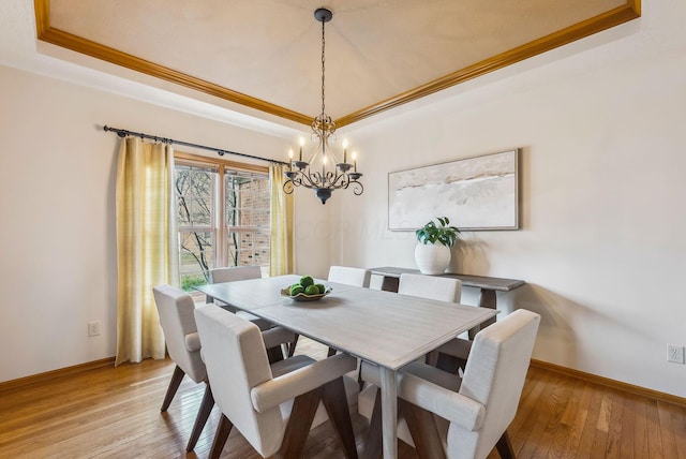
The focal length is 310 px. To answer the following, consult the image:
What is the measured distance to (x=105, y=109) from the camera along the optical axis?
2701 millimetres

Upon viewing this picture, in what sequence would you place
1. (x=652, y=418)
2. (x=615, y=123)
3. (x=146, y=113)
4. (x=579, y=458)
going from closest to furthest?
(x=579, y=458)
(x=652, y=418)
(x=615, y=123)
(x=146, y=113)

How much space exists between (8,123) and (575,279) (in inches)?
179

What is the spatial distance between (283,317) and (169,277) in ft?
6.17

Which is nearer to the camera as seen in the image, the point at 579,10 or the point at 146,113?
the point at 579,10

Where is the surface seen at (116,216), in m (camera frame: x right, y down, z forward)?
(-2.01, -0.12, 2.72)

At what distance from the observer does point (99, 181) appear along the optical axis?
2688 millimetres

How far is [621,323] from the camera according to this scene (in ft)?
7.53

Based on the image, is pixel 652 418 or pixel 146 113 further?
pixel 146 113

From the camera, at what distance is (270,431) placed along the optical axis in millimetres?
1202

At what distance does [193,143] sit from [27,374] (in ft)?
7.79

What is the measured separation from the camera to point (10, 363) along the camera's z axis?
230 centimetres

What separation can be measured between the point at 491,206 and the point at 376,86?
1559 millimetres

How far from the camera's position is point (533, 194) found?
8.84ft

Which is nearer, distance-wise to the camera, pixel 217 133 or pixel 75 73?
pixel 75 73

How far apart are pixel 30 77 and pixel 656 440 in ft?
16.0

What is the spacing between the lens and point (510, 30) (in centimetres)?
208

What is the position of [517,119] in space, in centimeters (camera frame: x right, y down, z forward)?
(158, -100, 278)

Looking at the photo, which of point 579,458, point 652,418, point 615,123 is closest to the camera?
point 579,458

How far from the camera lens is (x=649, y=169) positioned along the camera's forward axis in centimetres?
219

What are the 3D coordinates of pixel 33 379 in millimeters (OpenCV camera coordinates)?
(-2403, 1162, 2381)

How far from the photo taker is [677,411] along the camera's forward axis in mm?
2016

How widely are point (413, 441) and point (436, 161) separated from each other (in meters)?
2.72
